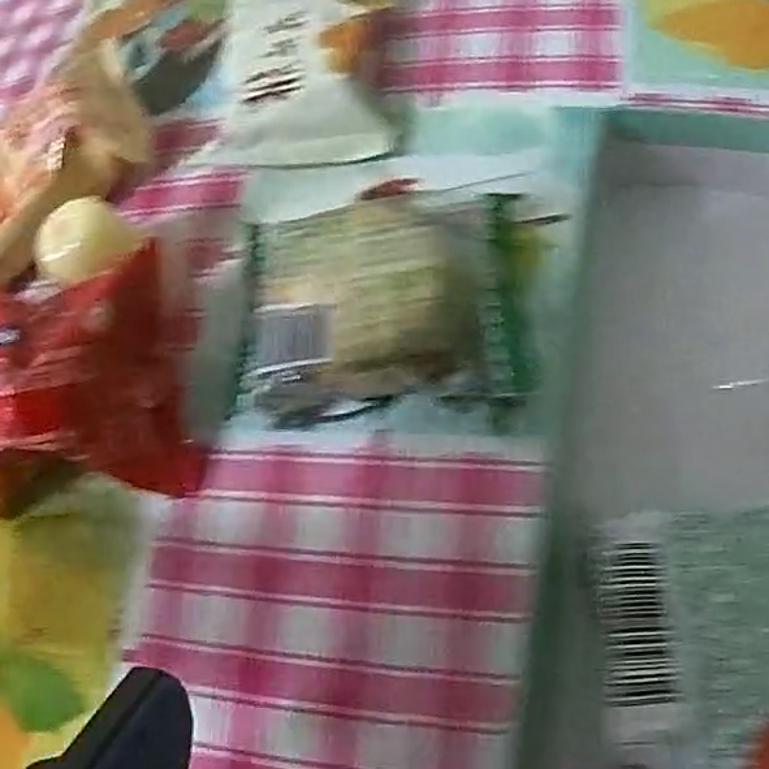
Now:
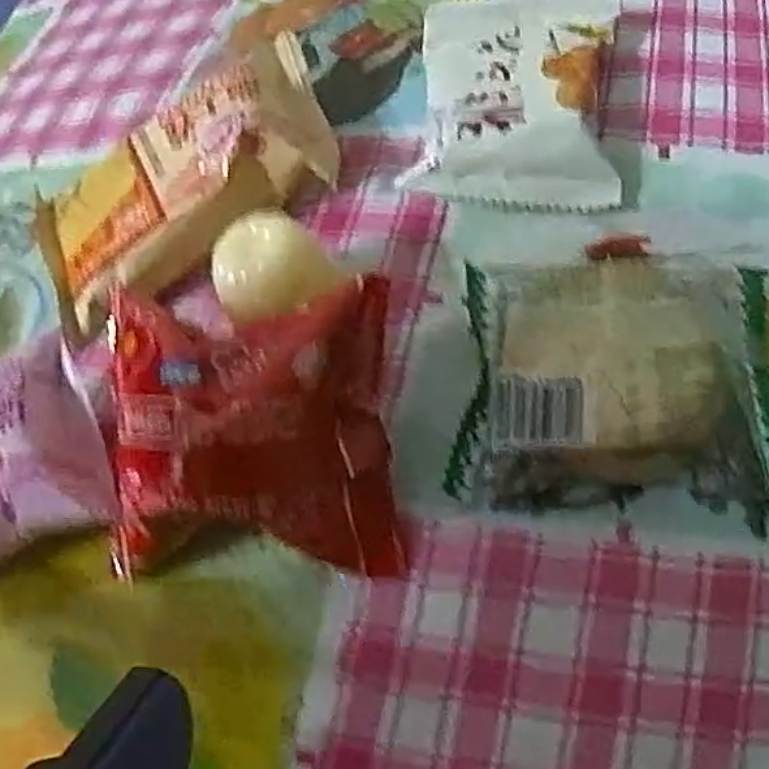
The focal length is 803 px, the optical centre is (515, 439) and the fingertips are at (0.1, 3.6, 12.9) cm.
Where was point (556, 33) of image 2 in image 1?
[338, 6]
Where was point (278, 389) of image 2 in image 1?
[74, 341]
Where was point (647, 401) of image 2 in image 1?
[381, 319]
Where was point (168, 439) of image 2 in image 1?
out of view
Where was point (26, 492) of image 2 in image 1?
out of view
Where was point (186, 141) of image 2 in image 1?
[26, 143]
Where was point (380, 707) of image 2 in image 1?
[185, 609]
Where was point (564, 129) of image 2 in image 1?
[332, 92]
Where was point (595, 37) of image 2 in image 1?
[372, 5]
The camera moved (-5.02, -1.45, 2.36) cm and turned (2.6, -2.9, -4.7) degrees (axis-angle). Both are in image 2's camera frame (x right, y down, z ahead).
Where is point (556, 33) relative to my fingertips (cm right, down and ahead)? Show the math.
In image 1: (338, 6)
Lens distortion: too large to triangulate
Depth ≈ 22.8 cm
Right of the camera ≈ 1.3 cm
Down from the camera ≈ -12.7 cm
Offset = (right, down, depth) − fingertips = (1.3, -12.7, 22.8) − (0.1, 3.6, 12.9) = (1.2, -16.3, 9.9) cm
Between the fingers? no
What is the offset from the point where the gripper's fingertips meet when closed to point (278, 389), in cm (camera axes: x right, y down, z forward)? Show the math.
In image 1: (74, 341)
Lens distortion: too large to triangulate
Depth ≈ 16.2 cm
Right of the camera = (x − centre x) × depth ÷ focal length = (278 − 515) × 16.2 ÷ 803 = -4.8 cm
Down from the camera = (y − centre y) × depth ÷ focal length = (389 − 439) × 16.2 ÷ 803 = -1.0 cm
Offset = (right, down, depth) − fingertips = (-4.8, -1.0, 16.2) − (0.1, 3.6, 12.9) = (-4.9, -4.6, 3.3) cm
Between the fingers? no
